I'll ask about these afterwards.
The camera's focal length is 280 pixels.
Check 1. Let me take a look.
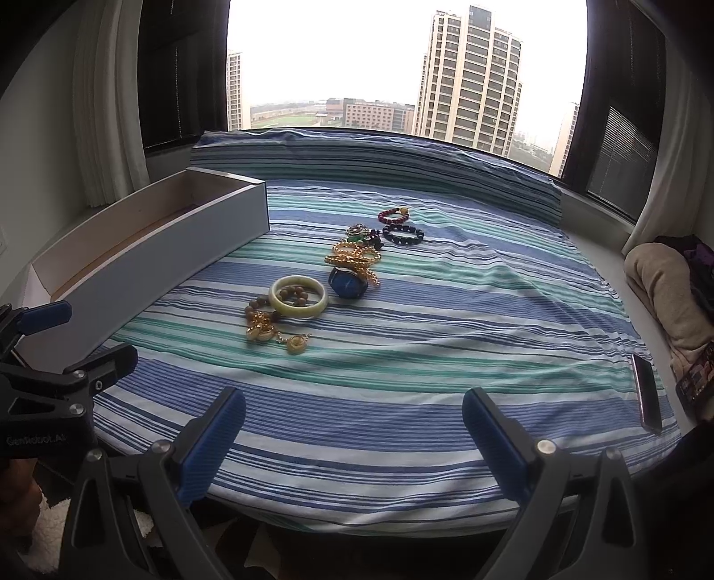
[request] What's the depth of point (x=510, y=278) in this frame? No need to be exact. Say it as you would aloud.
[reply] four hundred nineteen millimetres
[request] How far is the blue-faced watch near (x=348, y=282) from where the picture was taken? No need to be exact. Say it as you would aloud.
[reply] three hundred fifty-four millimetres
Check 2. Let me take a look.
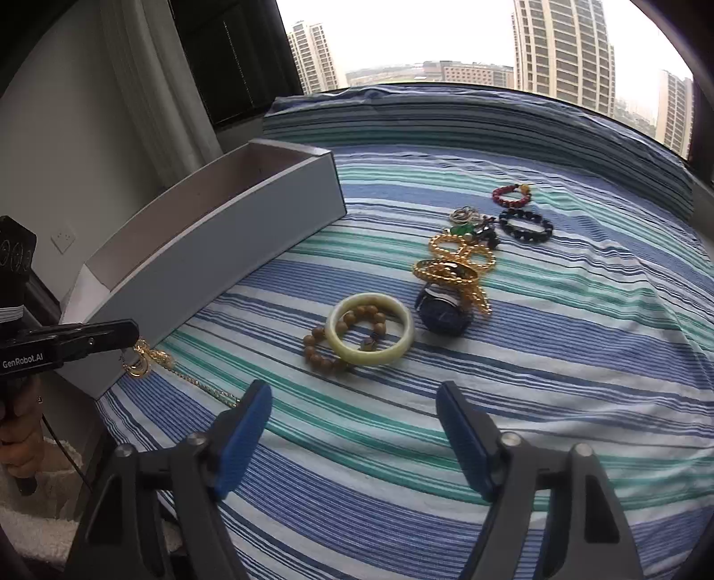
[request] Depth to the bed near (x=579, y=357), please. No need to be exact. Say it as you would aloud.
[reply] one hundred seventy-eight millimetres
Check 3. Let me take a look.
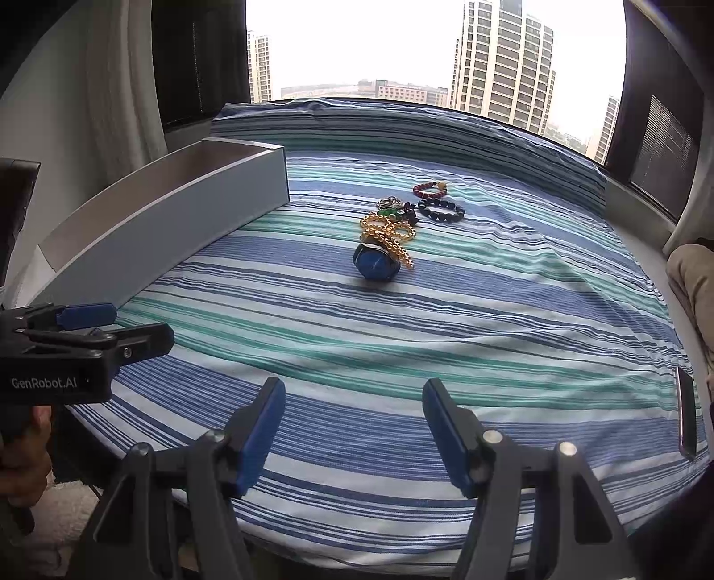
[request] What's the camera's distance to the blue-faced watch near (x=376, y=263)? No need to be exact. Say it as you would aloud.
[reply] two hundred eighty-eight millimetres
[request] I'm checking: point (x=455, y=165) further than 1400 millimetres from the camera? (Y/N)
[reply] N
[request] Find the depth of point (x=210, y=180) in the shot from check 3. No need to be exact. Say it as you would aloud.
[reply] two hundred ninety-six millimetres
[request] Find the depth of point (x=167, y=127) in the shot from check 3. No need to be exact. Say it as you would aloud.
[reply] seven hundred eight millimetres
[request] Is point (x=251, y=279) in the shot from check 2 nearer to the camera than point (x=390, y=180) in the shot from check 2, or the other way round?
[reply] point (x=251, y=279) in the shot from check 2
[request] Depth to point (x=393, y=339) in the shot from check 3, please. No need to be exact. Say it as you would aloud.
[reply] two hundred fifty-two millimetres
